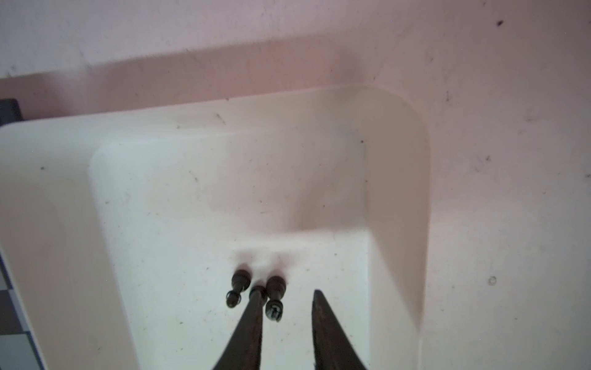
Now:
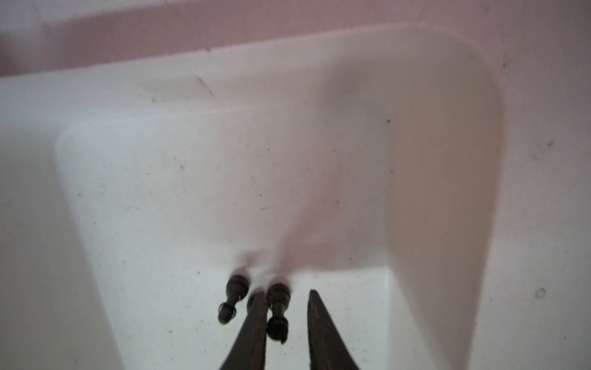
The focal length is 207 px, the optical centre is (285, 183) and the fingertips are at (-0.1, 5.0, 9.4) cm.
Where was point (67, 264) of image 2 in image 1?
[94, 262]
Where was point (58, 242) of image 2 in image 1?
[88, 243]
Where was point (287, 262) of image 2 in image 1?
[283, 258]
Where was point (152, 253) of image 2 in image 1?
[167, 252]
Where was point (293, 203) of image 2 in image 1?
[288, 208]
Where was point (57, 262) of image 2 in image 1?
[86, 260]
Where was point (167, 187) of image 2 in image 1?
[183, 195]
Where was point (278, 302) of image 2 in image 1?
[275, 290]
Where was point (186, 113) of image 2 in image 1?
[201, 135]
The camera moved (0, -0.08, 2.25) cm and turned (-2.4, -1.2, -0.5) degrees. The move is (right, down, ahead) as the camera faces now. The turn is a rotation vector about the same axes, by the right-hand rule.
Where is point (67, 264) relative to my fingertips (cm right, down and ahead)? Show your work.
Same point in image 1: (94, 262)
Lens distortion: small
Corrected for the turn = (94, 262) rotated by (2.4, 1.2, 0.5) degrees = (104, 249)
Shift in x = 104 - 67 = 37 px
Pixels from centre = 104 - 285 = -181 px
Depth = (focal length * move right - pixels from centre * move ahead) / shift = (207 * 0 - (-181) * 2.25) / 37 = (0 - (-407.25)) / 37 = 407.25 / 37 = 11.0 cm
Right of the camera: about -11.5 cm
Down from the camera: about 4.0 cm
From the fingertips = (right, down, depth) - fingertips = (-11.5, 4.0, 11.0) - (-0.1, 5.0, 9.4) = (-11.4, -1.0, 1.6) cm
Between the fingers? no
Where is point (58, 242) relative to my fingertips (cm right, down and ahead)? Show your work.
Same point in image 1: (88, 243)
Lens distortion: small
Corrected for the turn = (88, 243) rotated by (2.4, 1.2, 0.5) degrees = (98, 231)
Shift in x = 98 - 58 = 40 px
Pixels from centre = 98 - 285 = -187 px
Depth = (focal length * move right - pixels from centre * move ahead) / shift = (207 * 0 - (-187) * 2.25) / 40 = (0 - (-420.75)) / 40 = 420.75 / 40 = 10.5 cm
Right of the camera: about -11.5 cm
Down from the camera: about 2.8 cm
From the fingertips = (right, down, depth) - fingertips = (-11.5, 2.8, 10.5) - (-0.1, 5.0, 9.4) = (-11.4, -2.2, 1.1) cm
Between the fingers? no
